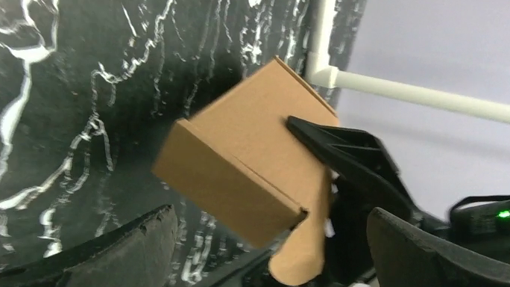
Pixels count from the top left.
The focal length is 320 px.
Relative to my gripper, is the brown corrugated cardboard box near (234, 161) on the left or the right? left
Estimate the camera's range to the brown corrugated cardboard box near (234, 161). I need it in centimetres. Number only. 18.8
